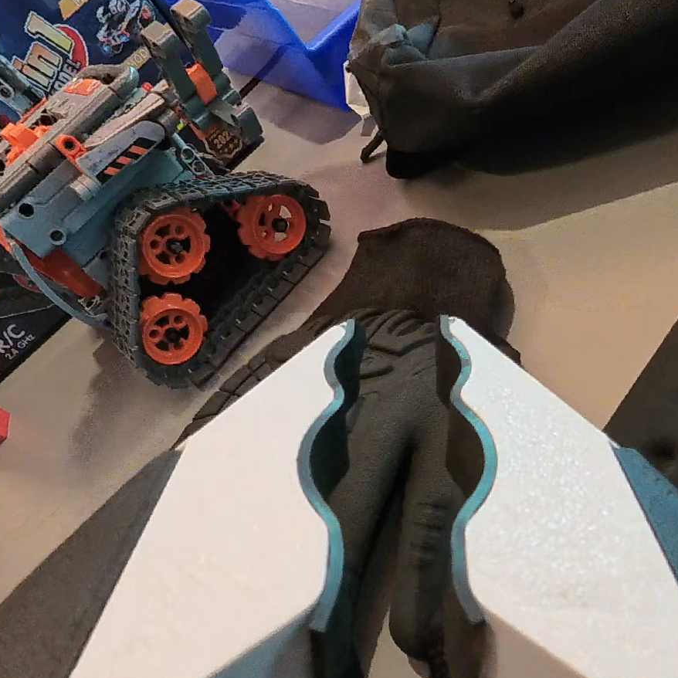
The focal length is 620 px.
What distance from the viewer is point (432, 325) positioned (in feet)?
0.761

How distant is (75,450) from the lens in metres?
0.356

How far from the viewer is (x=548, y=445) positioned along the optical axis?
0.298 ft

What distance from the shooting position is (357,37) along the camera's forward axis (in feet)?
1.085

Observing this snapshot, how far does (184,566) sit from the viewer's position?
76 millimetres

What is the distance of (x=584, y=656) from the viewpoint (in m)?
0.060

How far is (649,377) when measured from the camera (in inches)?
6.89

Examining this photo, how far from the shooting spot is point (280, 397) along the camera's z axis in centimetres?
10.7
